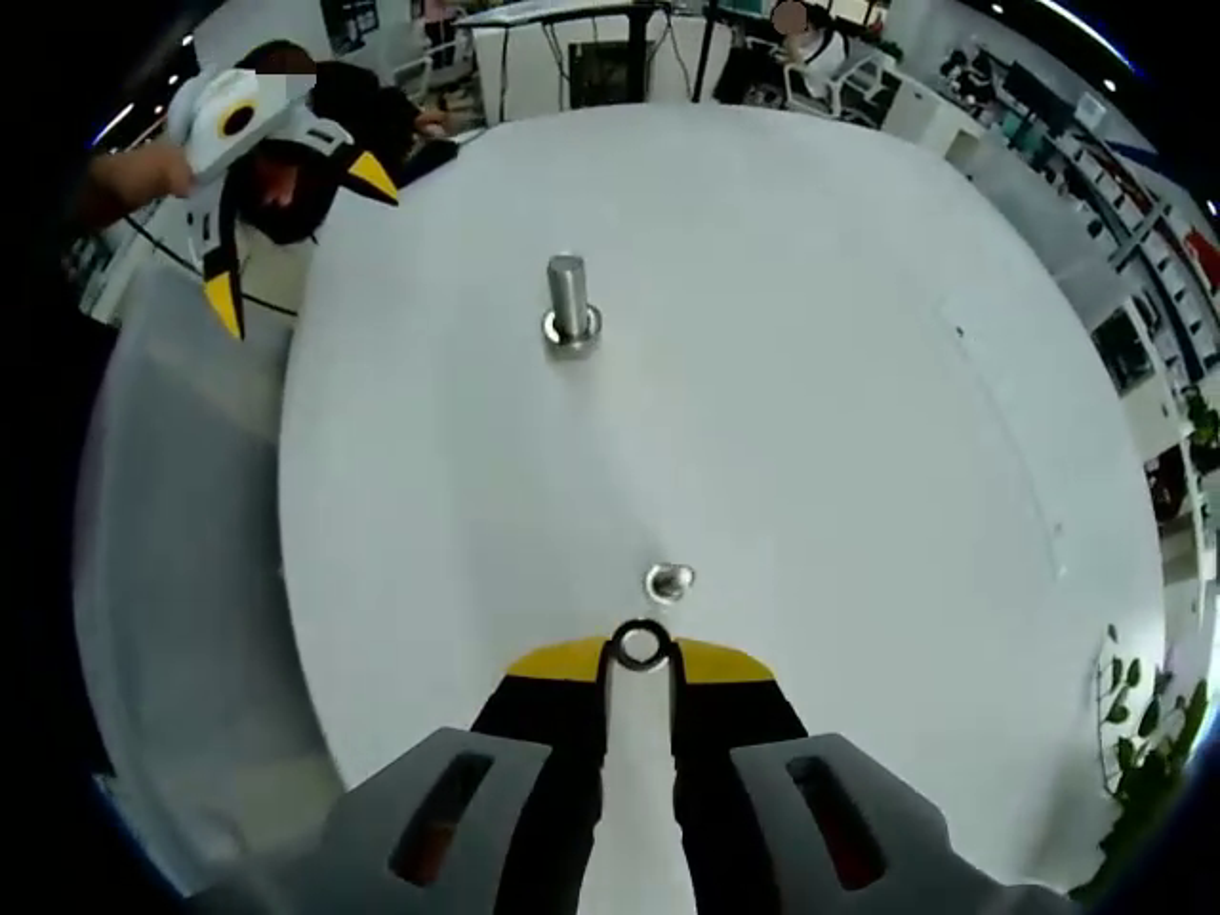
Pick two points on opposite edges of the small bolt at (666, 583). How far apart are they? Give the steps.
Actual size ≈ 2.4 cm
Endpoints: (645, 583), (692, 583)
Apparent size = 692 − 645 = 47 px
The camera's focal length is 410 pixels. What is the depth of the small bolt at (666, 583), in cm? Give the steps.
Distance = focal length × actual size ÷ apparent size = 410 × 2.4 ÷ 47 = 20.9 cm
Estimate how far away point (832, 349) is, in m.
0.253
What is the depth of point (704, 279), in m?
0.270
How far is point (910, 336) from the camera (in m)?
0.265
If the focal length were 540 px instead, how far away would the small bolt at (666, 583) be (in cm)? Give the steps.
Distance = focal length × actual size ÷ apparent size = 540 × 2.4 ÷ 47 = 27.6 cm
